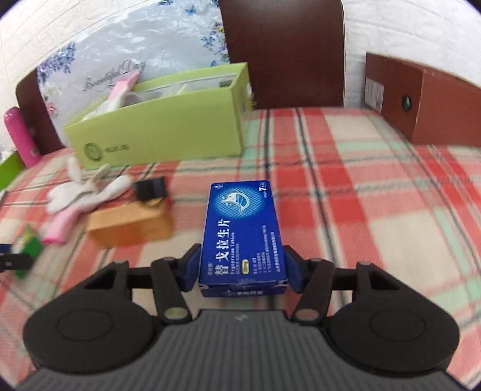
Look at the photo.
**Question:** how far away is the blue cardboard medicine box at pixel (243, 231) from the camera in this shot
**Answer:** Roughly 13.7 centimeters.

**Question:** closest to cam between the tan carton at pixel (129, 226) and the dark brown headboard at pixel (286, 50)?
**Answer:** The tan carton sits closer.

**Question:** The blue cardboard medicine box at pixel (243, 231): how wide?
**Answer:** Roughly 4.7 centimeters.

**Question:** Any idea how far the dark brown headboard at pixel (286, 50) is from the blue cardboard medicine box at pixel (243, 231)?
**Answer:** 33.9 centimeters

